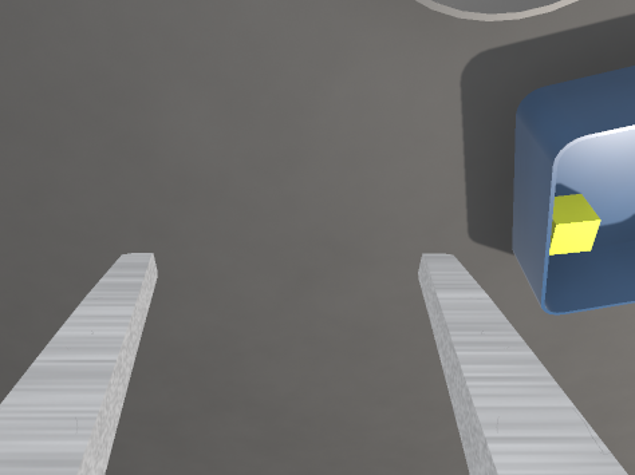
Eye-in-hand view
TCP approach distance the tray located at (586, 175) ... 14.4 cm
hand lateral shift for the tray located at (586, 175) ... 17.3 cm right
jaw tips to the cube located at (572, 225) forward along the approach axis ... 12.0 cm
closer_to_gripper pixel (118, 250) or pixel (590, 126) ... pixel (590, 126)
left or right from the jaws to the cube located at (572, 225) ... right
